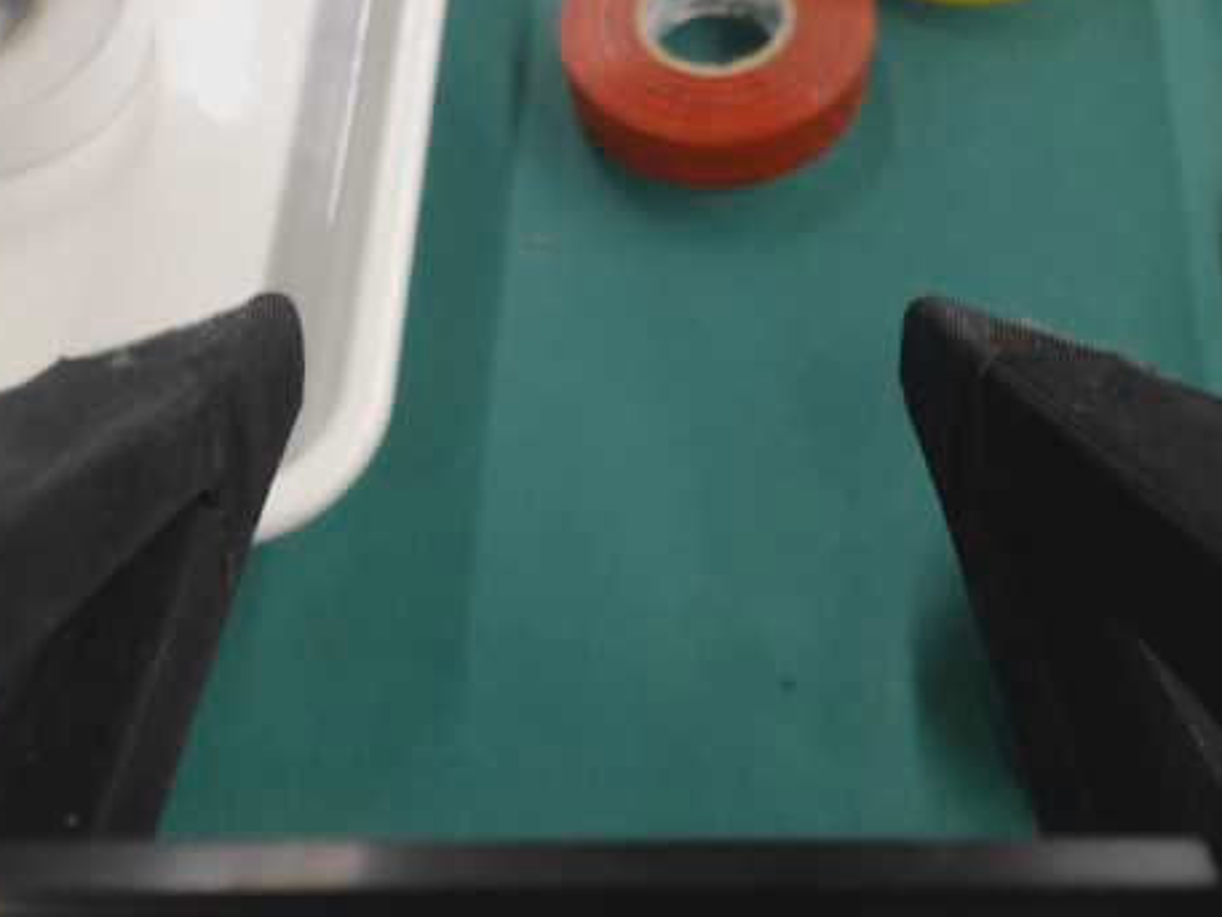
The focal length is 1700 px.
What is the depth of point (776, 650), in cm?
33.6
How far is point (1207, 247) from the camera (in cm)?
37.9
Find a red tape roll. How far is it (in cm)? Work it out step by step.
Pixel: (744, 121)
Edges: (562, 42), (875, 42)
Span in the image = 875 - 562 = 313 px
Physical span ~ 7.2 cm
Distance from the camera = focal length * physical span / span in the image = 1700 * 7.2 / 313 = 39.1 cm
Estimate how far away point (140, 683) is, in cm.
13.1
